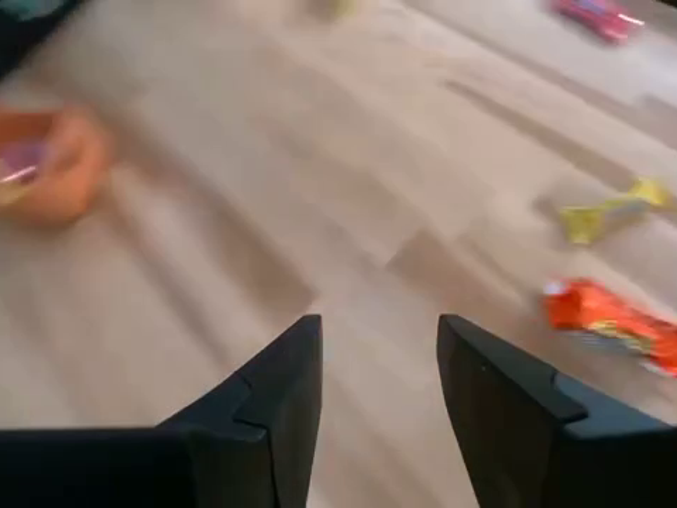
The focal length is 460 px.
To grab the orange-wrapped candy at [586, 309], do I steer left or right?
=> right
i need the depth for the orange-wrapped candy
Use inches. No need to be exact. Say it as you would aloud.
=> ten inches
